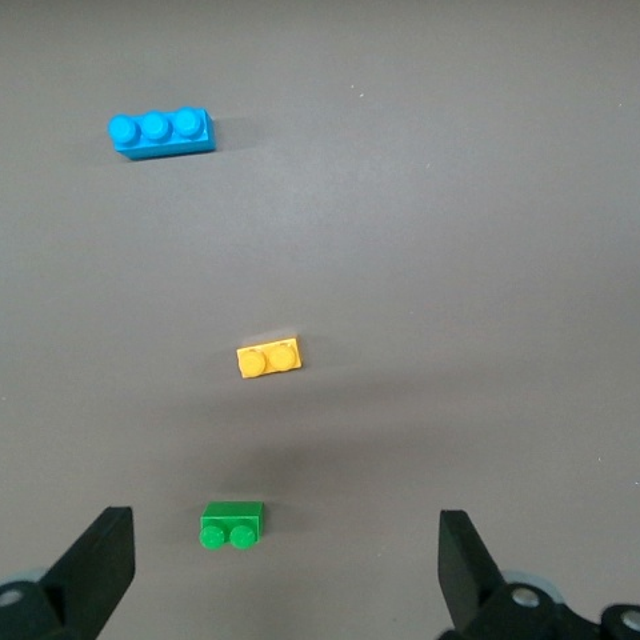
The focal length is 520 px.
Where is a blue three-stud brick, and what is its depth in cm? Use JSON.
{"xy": [155, 134], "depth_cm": 50.0}
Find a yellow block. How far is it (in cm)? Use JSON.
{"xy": [278, 356], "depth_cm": 53.4}
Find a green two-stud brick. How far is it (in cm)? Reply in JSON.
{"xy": [235, 523], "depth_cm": 55.9}
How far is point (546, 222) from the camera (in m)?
0.558
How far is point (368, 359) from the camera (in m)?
0.575
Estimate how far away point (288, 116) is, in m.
0.543
